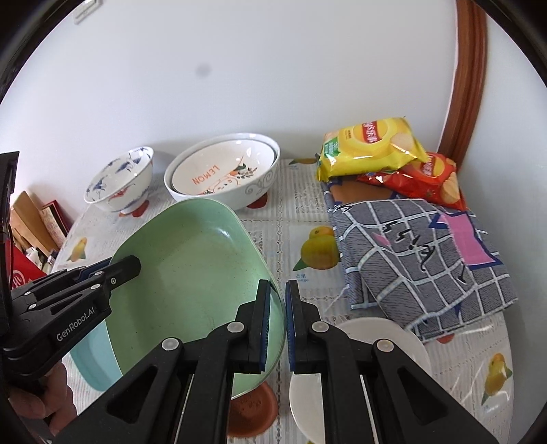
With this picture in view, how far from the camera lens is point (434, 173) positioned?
10.69 inches

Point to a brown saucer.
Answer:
(253, 410)

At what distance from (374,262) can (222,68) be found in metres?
0.403

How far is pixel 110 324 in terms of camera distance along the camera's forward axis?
121 millimetres

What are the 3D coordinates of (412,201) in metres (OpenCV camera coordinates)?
(0.198, -0.046, 0.262)

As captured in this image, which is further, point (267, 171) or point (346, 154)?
point (346, 154)

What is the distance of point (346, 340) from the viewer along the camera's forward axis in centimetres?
6.7

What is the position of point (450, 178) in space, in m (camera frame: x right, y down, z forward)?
(0.283, -0.090, 0.251)

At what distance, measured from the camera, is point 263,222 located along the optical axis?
310 mm

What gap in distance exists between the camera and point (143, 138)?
378 mm

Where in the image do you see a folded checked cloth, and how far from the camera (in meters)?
[427, 253], 0.219 meters

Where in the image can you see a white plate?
(393, 338)

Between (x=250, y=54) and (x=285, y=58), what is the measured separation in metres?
0.064

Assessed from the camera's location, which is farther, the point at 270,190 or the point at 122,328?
the point at 270,190

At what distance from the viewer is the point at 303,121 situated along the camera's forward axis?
383 mm

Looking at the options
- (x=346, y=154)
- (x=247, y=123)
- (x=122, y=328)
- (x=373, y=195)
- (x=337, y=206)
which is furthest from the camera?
(x=247, y=123)

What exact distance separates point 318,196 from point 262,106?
0.697ft

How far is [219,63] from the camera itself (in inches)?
11.27

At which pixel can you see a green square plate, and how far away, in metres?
[191, 260], 0.154 metres

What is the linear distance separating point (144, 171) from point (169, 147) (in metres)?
0.122

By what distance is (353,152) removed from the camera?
29.8 centimetres

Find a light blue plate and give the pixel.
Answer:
(85, 362)
